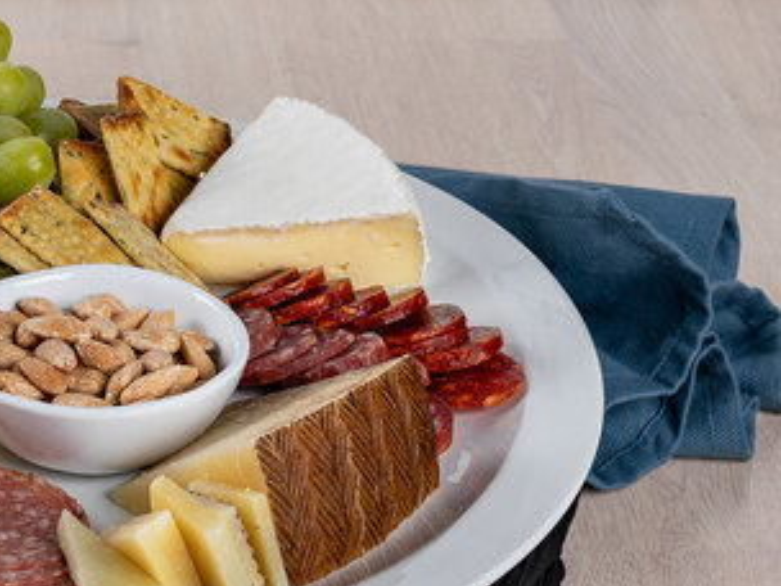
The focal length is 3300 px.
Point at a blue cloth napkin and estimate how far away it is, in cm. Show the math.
Location: (648, 312)
Opposite edges: (512, 176), (754, 451)
Apparent size = sqrt((754 - 512)^2 + (451 - 176)^2) = 366 px
Physical size ≈ 15.2 cm
Distance = focal length * physical size / apparent size = 3300 * 15.2 / 366 = 137.0 cm
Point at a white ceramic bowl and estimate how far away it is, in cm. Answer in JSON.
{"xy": [111, 422], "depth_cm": 116.2}
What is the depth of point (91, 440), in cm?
117.3
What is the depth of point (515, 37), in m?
1.76
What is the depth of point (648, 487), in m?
1.34
